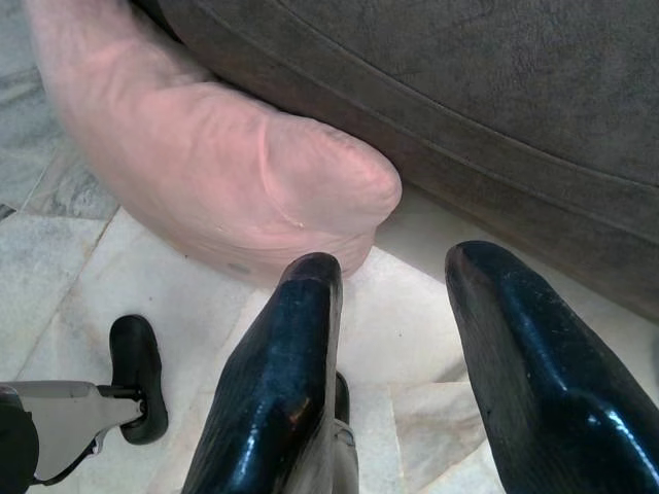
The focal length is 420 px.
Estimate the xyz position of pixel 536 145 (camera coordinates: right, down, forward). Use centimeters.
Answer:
(14.2, -6.2, 27.7)

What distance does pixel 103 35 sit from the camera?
386 mm

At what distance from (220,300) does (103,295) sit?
0.631 ft

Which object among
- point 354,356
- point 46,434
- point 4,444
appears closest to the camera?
point 4,444

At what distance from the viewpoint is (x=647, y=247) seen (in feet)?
1.03

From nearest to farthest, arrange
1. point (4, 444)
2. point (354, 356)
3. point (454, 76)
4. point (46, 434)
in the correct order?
point (454, 76)
point (4, 444)
point (46, 434)
point (354, 356)

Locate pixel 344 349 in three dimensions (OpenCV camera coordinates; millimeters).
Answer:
(27, 175, 643)

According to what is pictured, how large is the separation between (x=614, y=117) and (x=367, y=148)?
0.583 ft

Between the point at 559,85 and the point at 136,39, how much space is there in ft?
1.22

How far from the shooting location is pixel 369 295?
0.65 m

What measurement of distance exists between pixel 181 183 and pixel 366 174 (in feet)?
0.61

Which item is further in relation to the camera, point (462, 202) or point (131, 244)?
point (131, 244)

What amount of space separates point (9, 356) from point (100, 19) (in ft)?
1.88

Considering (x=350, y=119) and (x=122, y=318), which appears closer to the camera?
(x=350, y=119)

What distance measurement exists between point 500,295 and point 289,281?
0.122ft

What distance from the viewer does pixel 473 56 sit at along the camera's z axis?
0.25m

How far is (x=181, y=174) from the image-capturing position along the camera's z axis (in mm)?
404

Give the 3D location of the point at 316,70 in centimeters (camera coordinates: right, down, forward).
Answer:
(-0.8, -12.2, 29.9)

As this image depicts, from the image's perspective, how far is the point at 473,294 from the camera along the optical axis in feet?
0.27

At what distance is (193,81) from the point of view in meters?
0.40

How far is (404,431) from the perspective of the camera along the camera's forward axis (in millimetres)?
629

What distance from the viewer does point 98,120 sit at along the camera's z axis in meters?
0.40
